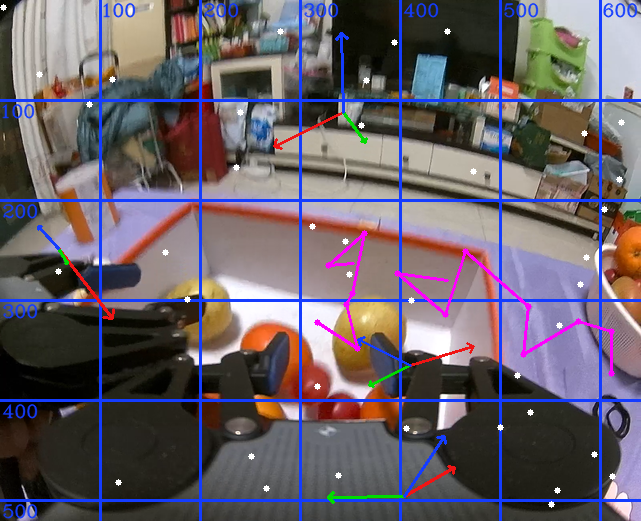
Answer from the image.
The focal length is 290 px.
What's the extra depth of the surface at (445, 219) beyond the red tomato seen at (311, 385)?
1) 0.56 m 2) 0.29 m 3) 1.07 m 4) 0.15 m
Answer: 3)
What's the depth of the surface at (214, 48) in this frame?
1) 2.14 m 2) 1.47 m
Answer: 2)
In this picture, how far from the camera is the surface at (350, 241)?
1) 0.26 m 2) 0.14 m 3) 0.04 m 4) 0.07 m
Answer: 1)
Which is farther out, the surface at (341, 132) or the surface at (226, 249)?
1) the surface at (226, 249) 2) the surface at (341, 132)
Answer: 2)
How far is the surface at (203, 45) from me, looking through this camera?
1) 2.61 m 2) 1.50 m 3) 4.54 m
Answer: 2)
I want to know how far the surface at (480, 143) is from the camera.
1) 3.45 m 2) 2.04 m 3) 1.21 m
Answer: 3)
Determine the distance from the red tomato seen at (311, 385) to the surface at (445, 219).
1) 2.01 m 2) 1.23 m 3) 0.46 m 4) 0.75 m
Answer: 2)
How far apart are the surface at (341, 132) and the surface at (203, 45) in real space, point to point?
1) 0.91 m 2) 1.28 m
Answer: 2)
